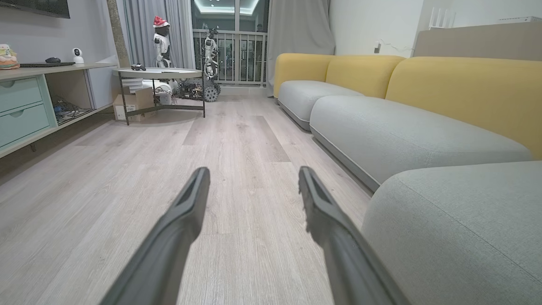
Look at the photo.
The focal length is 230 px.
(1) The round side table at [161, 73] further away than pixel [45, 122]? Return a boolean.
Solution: True
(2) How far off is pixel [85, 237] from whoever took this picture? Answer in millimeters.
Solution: It's 771 mm away.
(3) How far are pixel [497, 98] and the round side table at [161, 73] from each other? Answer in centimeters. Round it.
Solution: 225 cm
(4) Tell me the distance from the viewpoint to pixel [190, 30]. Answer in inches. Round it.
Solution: The camera is 127 in from pixel [190, 30].
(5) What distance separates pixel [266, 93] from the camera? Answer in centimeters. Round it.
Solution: Estimated at 375 cm.
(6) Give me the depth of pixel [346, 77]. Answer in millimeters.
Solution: Somewhere near 2411 mm.
